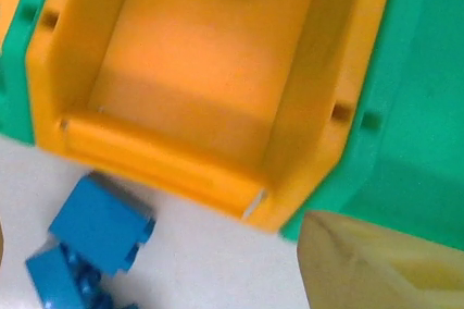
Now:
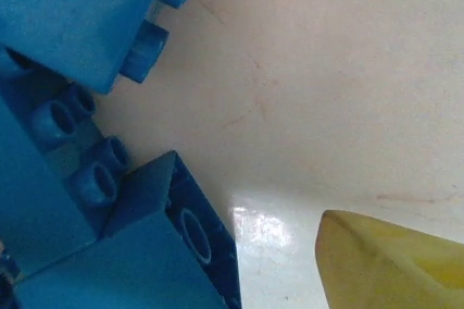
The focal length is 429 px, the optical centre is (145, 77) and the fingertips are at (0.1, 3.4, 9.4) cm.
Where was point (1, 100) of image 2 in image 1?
[70, 274]
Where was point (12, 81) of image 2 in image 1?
[74, 265]
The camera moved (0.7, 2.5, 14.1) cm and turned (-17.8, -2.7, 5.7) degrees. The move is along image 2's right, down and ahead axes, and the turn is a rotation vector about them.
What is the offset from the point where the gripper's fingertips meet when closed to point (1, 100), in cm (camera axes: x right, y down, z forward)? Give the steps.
In image 1: (70, 274)
Lens distortion: small
With the camera's turn undone = (70, 274) rotated by (17.8, 2.7, -5.7) degrees = (108, 133)
Shift in x = 108 − 1 = 107 px
Pixels from centre = 108 − 145 = -37 px
Depth = (focal length × move right − pixels from centre × move ahead) ÷ shift = (429 × 0.7 − (-37) × 14.1) ÷ 107 = (300.3 − (-521.7)) ÷ 107 = 822 ÷ 107 = 7.7 cm
Right of the camera = (x − centre x) × depth ÷ focal length = (1 − 145) × 7.7 ÷ 429 = -2.6 cm
Down from the camera = (y − centre y) × depth ÷ focal length = (100 − 77) × 7.7 ÷ 429 = 0.4 cm
Offset = (right, down, depth) − fingertips = (-2.6, 0.4, 7.7) − (0.1, 3.4, 9.4) = (-2.7, -3.0, -1.7) cm
If I closed now, would that point be between the fingertips? no
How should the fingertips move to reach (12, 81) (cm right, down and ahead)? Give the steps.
In image 1: (74, 265)
Lens distortion: small
With the camera's turn undone = (74, 265) rotated by (17.8, 2.7, -5.7) degrees = (111, 125)
Shift in x = 111 − 12 = 99 px
Pixels from centre = 111 − 145 = -34 px
Depth = (focal length × move right − pixels from centre × move ahead) ÷ shift = (429 × 0.7 − (-34) × 14.1) ÷ 99 = (300.3 − (-479.4)) ÷ 99 = 779.7 ÷ 99 = 7.9 cm
Right of the camera = (x − centre x) × depth ÷ focal length = (12 − 145) × 7.9 ÷ 429 = -2.4 cm
Down from the camera = (y − centre y) × depth ÷ focal length = (81 − 77) × 7.9 ÷ 429 = 0.1 cm
Offset = (right, down, depth) − fingertips = (-2.4, 0.1, 7.9) − (0.1, 3.4, 9.4) = (-2.5, -3.3, -1.5) cm
If I closed now, would that point be between the fingertips? no
